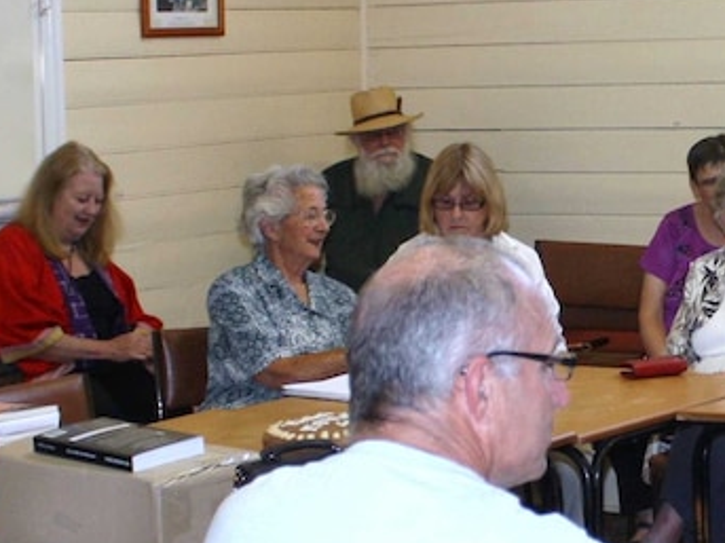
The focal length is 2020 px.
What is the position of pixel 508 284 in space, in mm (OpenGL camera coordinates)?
(153, -13, -2121)

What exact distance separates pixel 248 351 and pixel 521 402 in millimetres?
3077

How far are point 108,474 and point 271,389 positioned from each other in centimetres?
192

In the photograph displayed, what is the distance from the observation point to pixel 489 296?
6.84 feet

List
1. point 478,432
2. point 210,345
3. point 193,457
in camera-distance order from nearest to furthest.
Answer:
point 478,432, point 193,457, point 210,345

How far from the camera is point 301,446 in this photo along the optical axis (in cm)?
337

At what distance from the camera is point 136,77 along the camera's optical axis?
662cm

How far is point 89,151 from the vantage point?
5.98m

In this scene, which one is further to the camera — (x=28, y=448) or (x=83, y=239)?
(x=83, y=239)

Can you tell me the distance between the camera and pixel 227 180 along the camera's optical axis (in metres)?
7.03

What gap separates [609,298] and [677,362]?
1.70m

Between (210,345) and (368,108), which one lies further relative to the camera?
(368,108)

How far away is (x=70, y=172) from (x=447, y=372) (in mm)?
4001

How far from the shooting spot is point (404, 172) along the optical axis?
7.06 metres

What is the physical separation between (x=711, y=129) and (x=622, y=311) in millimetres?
707

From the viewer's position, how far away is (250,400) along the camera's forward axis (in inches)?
203

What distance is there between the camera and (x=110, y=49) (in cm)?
653

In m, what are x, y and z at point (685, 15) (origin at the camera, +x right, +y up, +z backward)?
(1.11, 0.88, -6.91)

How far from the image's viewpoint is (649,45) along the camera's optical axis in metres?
7.00

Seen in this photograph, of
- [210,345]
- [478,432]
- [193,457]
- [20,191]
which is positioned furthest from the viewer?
[20,191]

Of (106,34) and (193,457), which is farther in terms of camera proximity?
(106,34)

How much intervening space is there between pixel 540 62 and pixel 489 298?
525 centimetres

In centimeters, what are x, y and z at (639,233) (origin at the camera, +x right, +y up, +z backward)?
(97, 13, -707)
